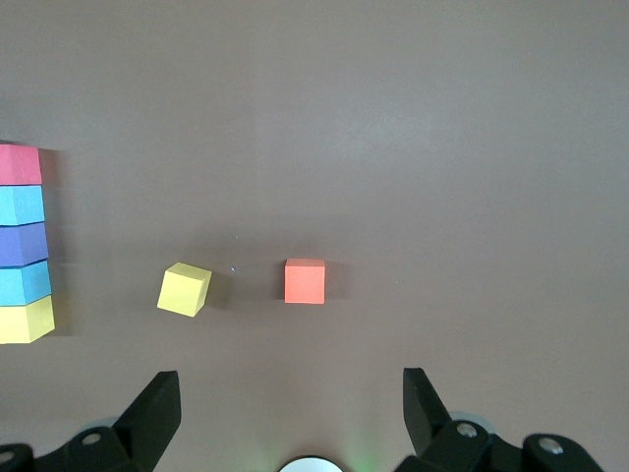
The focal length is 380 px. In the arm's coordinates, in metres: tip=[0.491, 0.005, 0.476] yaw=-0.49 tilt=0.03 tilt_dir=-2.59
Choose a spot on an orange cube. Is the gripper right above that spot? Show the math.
Orange cube: at (305, 282)
Spot straight below the gripper: (312, 232)
Error right in the picture ≈ -0.011 m
Error up in the picture ≈ -0.071 m
Picture right, in the arm's axes = (cos(yaw), sin(yaw)) = (cos(-0.49), sin(-0.49)) = (0.882, -0.471)
Picture up, in the arm's axes = (-sin(yaw), cos(yaw)) = (0.471, 0.882)
Move = error right * picture right + error up * picture up = -0.011 * (0.882, -0.471) + (-0.071) * (0.471, 0.882) = (-0.043, -0.057) m
New position = tip + move = (0.491, 0.005) + (-0.043, -0.057) = (0.448, -0.052) m
Distance to move = sqrt((-0.043)^2 + (-0.057)^2) = 0.071 m
Lined up (within 0.02 m)? 0.071 >= 0.02, so no
